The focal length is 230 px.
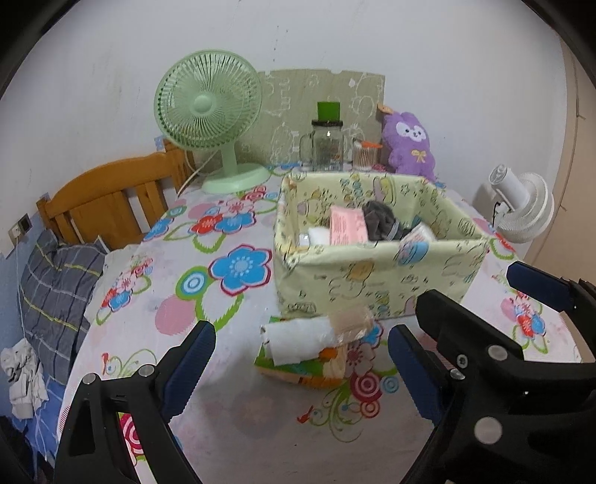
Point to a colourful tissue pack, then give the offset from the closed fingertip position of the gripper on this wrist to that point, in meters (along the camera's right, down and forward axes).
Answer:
(306,367), offset (0.005, 0.048, 0.034)

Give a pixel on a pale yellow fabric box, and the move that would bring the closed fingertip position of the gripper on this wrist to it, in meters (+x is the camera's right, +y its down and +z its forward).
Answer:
(376, 272), offset (0.059, -0.026, 0.041)

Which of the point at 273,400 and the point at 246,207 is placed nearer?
the point at 273,400

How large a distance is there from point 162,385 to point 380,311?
0.630 feet

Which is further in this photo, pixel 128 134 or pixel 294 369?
pixel 128 134

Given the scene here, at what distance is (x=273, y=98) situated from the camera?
506mm

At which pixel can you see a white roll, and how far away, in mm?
[298,341], 164 mm

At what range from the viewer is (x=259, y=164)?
57.1 cm

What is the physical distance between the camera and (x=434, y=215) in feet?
0.81

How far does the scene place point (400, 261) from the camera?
164 mm

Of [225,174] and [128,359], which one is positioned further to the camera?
[225,174]

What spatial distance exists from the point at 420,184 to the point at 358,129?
0.40 m

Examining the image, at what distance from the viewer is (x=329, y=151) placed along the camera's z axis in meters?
0.48

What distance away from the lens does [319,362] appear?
0.547ft

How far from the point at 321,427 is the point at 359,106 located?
0.70 m

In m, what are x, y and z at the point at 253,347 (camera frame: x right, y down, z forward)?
(-0.045, 0.084, 0.207)

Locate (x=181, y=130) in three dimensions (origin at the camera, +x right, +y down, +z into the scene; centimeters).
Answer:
(-22.9, -25.3, 34.8)

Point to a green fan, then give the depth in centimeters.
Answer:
(209, 115), 33.5 centimeters

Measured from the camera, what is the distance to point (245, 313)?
0.24m

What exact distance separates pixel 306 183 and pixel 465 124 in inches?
27.78

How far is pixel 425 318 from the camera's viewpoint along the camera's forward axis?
8.8 centimetres

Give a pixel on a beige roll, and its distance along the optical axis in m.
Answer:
[352, 322], 0.175 m
